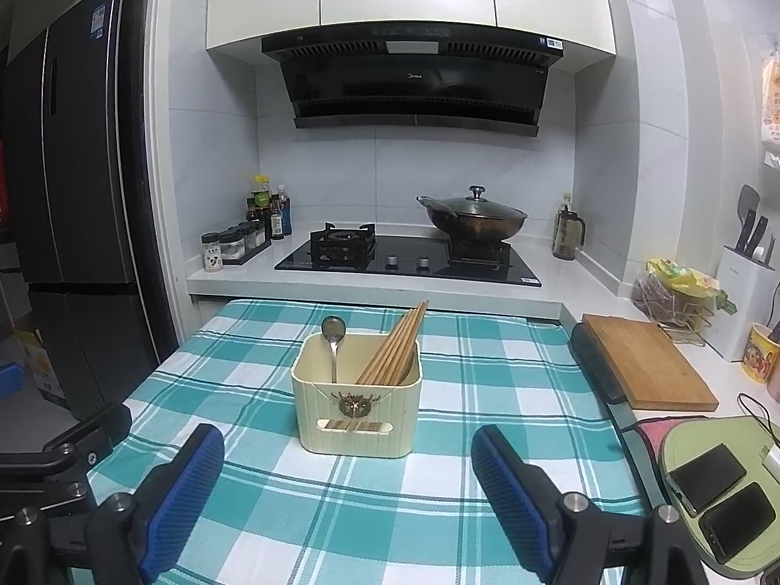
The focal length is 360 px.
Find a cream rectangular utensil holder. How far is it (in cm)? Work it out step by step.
Position in the image: (379, 414)
Opposite edges: (293, 389), (419, 398)
Size in the image = sqrt((419 - 293)^2 + (398 - 389)^2) = 126 px
Real size ≈ 15.3 cm
Distance = focal length * real size / size in the image = 360 * 15.3 / 126 = 43.7 cm
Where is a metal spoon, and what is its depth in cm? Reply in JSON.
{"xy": [333, 326], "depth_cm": 51.2}
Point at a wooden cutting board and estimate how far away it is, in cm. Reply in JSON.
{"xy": [646, 372], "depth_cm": 45.7}
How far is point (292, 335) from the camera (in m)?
0.784
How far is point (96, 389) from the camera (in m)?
1.272
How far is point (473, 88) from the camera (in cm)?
92.8
